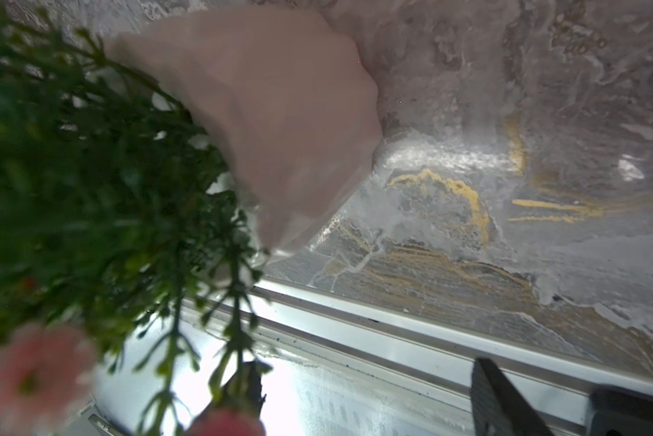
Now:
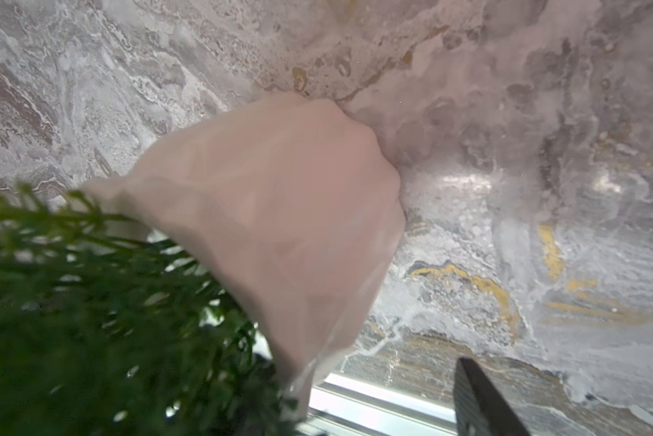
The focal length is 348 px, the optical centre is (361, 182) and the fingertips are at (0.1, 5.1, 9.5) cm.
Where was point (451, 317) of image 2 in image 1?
[428, 224]
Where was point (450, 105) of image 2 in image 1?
[421, 1]
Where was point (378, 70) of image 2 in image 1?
out of view
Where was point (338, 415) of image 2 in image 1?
[329, 338]
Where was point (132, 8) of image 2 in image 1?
out of view
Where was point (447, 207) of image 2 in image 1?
[421, 109]
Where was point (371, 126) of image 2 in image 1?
[350, 33]
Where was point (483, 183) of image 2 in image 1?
[453, 80]
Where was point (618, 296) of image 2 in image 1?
[579, 187]
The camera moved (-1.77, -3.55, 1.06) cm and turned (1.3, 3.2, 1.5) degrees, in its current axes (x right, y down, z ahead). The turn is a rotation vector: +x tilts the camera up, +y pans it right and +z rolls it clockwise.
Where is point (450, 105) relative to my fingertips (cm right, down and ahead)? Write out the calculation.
Match in image 1: (421, 1)
Lens distortion: small
Without the rotation = (421, 1) rotated by (-1.3, -3.2, -1.5) degrees = (396, 11)
Parallax in y = 11 - 105 = -94 px
Pixels from centre = 11 - 182 = -171 px
Depth = (focal length × move down - pixels from centre × move ahead) / parallax = (348 × (-3.55) - (-171) × 1.06) / (-94) = (-1235.4 - (-181.26)) / (-94) = -1054.14 / (-94) = 11.2 cm
Right of the camera ≈ 2.9 cm
Down from the camera ≈ -2.3 cm
From the fingertips = (right, down, depth) - fingertips = (2.9, -2.3, 11.2) - (0.1, 5.1, 9.5) = (2.8, -7.4, 1.7) cm
Between the fingers? no
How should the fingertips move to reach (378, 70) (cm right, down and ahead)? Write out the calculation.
Match in image 1: out of view, so can't triangulate
Depth ≈ 12.8 cm
Right of the camera ≈ 0.6 cm
Down from the camera ≈ -3.8 cm
From the fingertips = (right, down, depth) - fingertips = (0.6, -3.8, 12.8) - (0.1, 5.1, 9.5) = (0.5, -8.9, 3.3) cm
Between the fingers? no
